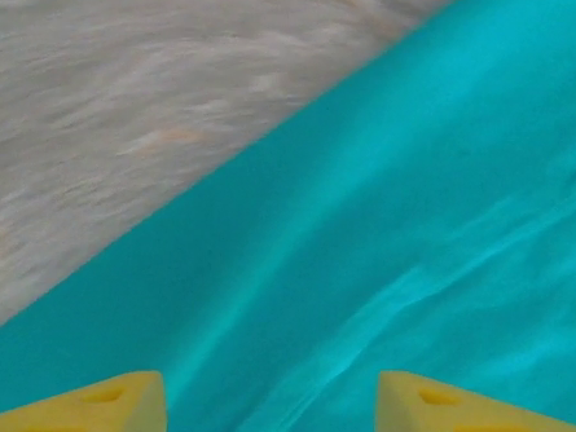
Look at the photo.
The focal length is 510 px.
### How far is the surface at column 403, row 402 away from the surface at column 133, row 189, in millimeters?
112 mm

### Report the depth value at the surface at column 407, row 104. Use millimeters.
157 mm

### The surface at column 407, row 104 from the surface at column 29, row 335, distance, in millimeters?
138 mm

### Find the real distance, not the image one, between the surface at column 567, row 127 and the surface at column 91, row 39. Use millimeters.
154 mm

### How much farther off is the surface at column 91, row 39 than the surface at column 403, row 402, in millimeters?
80 mm

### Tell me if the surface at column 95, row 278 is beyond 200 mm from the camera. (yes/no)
no

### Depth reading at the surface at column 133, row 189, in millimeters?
159 mm

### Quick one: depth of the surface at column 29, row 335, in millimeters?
155 mm

